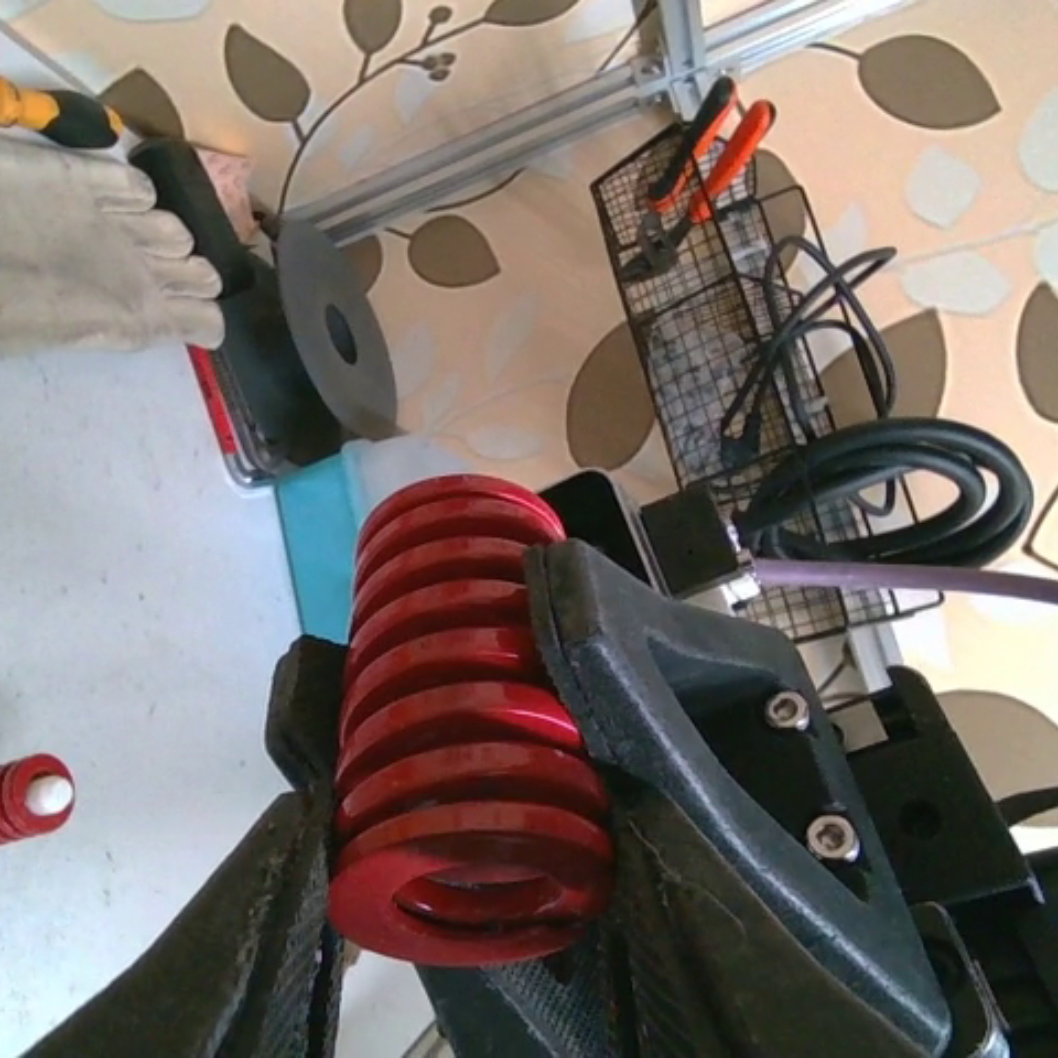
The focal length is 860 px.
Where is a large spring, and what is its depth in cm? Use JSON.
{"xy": [474, 854], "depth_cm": 8.0}
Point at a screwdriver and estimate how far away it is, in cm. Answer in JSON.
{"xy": [73, 120], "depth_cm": 53.2}
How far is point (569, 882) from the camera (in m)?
0.085
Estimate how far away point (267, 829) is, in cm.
7.7
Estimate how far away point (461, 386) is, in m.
0.810
